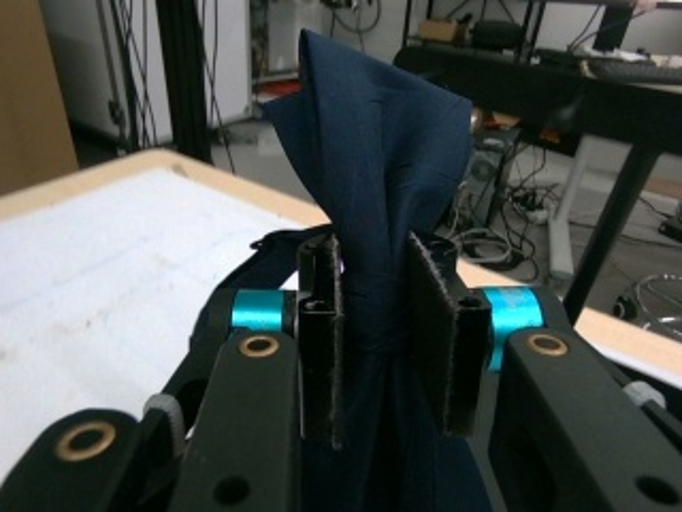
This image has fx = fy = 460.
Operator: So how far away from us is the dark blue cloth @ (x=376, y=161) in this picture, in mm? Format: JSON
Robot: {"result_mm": 100}
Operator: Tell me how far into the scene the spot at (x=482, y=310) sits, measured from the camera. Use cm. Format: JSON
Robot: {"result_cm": 7.3}
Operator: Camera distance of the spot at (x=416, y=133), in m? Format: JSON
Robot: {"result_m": 0.112}
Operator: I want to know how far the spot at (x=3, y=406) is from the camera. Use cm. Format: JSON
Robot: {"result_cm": 26.0}
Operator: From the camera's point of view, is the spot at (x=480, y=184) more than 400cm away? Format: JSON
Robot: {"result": false}
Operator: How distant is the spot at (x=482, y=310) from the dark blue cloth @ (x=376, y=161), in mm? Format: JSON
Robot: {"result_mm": 42}
